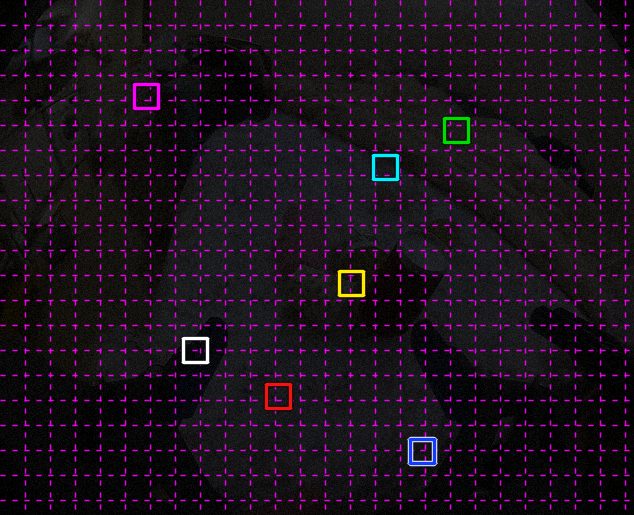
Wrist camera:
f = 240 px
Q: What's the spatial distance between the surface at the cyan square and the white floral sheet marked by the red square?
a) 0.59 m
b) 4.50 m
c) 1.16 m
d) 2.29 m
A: a
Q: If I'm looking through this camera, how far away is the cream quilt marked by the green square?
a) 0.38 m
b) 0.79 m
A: b
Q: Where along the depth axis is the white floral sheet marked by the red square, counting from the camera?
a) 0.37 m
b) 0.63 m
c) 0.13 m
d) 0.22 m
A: d
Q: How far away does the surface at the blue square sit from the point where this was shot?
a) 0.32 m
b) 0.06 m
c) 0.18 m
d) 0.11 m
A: c
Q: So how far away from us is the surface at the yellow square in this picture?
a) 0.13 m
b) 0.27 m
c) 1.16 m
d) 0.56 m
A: b
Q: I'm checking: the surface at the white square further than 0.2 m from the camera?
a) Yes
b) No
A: b
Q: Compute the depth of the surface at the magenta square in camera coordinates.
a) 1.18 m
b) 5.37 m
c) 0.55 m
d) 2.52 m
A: c
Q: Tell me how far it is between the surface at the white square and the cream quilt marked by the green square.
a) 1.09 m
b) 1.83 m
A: a
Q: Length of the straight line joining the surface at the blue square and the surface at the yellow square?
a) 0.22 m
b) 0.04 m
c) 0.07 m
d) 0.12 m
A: a
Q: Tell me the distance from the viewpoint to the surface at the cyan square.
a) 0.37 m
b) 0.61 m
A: b
